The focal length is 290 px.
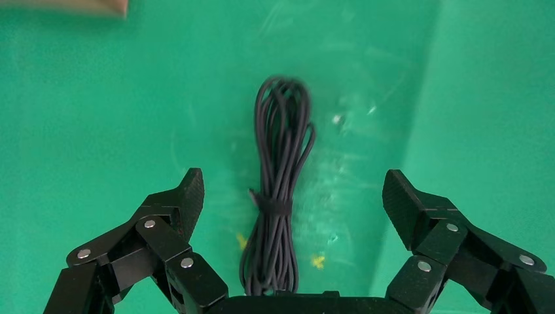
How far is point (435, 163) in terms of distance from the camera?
0.218 m

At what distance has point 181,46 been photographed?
0.230 metres

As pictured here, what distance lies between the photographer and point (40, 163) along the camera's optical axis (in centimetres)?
25.7

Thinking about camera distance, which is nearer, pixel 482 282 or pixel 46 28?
pixel 482 282

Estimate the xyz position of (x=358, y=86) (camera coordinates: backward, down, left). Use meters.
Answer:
(-0.218, -0.057, -0.062)

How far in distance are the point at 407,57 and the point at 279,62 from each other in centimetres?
9.6

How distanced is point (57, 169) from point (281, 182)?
206mm

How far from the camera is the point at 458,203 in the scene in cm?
22.0

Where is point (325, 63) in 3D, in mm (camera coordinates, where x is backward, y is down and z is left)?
(-218, -75, -36)

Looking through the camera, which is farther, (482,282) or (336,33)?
(336,33)

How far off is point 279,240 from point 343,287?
0.235 ft

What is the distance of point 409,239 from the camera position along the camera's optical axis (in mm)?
126

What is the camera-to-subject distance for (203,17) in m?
0.224

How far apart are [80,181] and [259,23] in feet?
0.689

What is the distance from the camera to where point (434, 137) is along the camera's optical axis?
21.6cm

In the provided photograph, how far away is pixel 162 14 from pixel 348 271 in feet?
0.852

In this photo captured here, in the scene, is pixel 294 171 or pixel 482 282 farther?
pixel 294 171

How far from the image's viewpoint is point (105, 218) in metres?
0.259

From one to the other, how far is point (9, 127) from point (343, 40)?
0.990 ft

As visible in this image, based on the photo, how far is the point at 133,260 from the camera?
0.329 ft

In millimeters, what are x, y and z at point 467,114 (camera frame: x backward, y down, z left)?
(-211, -35, -141)
